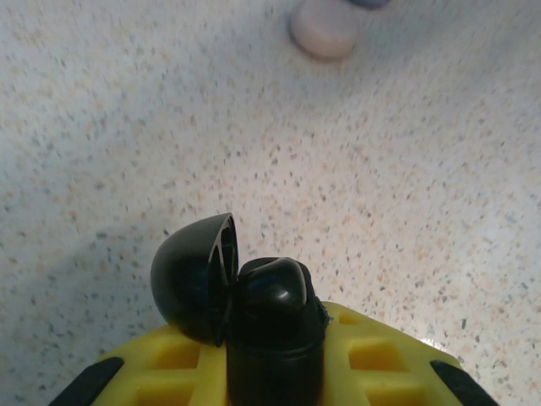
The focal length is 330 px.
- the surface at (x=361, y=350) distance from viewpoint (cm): 6.6
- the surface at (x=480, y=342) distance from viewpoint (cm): 16.3
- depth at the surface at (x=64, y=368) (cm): 13.0
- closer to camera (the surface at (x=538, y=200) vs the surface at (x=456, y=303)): surface at (x=456, y=303)
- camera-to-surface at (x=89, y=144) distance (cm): 17.4
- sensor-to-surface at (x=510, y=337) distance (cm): 16.7
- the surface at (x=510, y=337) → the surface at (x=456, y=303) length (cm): 3.1
